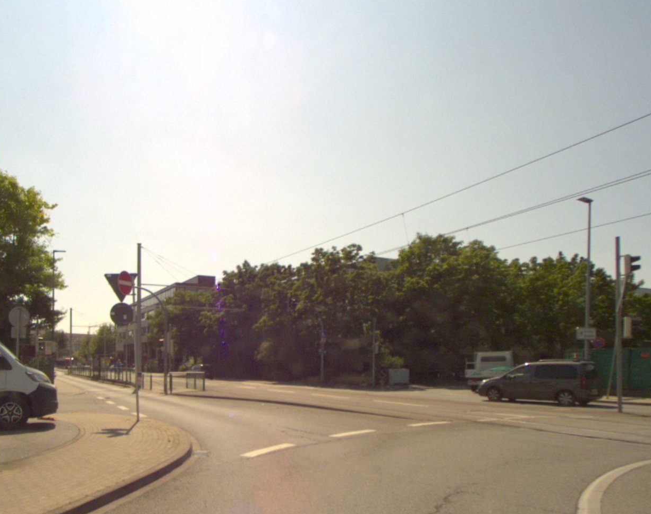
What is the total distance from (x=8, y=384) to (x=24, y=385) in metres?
0.30

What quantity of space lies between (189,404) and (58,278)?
61.1ft

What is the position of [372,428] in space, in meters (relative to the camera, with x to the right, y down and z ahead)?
(1.23, 4.51, 12.72)

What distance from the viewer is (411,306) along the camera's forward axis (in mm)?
40704

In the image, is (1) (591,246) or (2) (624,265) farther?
(1) (591,246)

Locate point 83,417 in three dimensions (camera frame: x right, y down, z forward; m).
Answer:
(-7.27, 4.65, 12.92)

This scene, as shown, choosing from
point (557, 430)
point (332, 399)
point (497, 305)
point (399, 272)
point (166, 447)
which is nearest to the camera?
point (166, 447)

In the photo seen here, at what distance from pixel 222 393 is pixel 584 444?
17.5 metres

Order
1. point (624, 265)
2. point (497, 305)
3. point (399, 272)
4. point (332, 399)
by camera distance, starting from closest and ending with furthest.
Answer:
1. point (624, 265)
2. point (332, 399)
3. point (399, 272)
4. point (497, 305)

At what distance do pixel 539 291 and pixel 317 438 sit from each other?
33900mm

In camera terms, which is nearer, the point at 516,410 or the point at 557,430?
the point at 557,430

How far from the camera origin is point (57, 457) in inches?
259

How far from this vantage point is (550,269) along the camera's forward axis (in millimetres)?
42722

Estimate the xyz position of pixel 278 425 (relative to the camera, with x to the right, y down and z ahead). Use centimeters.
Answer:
(-129, 464, 1302)

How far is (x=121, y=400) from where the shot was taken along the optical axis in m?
20.5

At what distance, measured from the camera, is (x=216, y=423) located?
42.0 feet

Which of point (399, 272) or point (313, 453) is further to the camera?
point (399, 272)

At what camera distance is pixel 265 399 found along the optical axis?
2103 cm

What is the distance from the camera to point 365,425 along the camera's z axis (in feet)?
44.0

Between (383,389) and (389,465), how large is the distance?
2590 cm

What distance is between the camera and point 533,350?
54.4 meters

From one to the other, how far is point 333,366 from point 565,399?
70.0 feet

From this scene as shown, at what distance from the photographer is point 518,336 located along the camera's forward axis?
44000 millimetres
